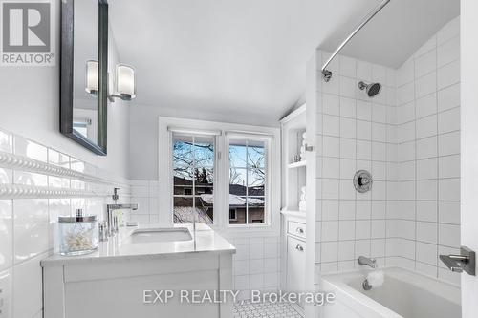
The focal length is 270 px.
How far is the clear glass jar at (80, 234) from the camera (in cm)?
94.3
